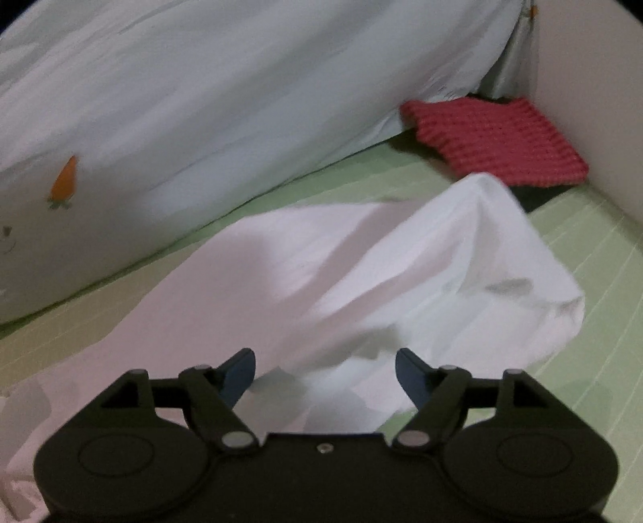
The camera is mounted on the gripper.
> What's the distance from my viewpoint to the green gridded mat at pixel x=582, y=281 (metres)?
Looks like 0.240 m.
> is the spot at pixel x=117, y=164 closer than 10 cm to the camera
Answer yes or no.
No
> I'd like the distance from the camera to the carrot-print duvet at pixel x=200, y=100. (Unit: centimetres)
Depth: 25.0 cm.
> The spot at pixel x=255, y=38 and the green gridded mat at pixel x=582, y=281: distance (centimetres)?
43.4 cm or so.
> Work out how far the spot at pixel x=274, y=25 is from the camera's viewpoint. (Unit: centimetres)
About 22.4 cm from the camera.
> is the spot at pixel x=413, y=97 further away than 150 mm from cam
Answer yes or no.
Yes
